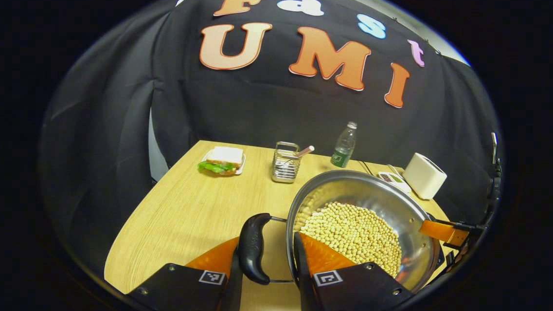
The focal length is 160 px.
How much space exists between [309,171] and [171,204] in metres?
0.460

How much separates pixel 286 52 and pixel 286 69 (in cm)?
9.7

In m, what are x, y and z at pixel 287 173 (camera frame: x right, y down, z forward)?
(0.033, 0.061, 0.464)

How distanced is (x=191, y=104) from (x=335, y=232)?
0.819m

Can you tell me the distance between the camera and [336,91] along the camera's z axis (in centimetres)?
63.0

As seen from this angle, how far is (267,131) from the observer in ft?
2.445

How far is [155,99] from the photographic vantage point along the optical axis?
53.9 cm

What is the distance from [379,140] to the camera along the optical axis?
0.754 meters

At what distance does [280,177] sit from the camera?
461 millimetres

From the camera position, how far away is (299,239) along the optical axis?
11.5 centimetres

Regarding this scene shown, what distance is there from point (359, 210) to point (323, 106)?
0.581 m

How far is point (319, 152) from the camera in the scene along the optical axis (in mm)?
803

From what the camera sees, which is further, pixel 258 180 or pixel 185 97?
pixel 185 97

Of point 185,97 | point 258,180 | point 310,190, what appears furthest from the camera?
point 185,97

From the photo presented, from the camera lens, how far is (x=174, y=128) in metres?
0.683

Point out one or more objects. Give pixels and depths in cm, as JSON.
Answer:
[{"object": "sandwich", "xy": [222, 160], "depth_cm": 43.5}, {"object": "wooden table", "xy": [191, 214], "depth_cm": 28.3}]

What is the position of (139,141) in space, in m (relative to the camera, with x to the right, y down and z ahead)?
(-0.624, -0.086, 0.504)

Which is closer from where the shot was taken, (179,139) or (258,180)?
(258,180)
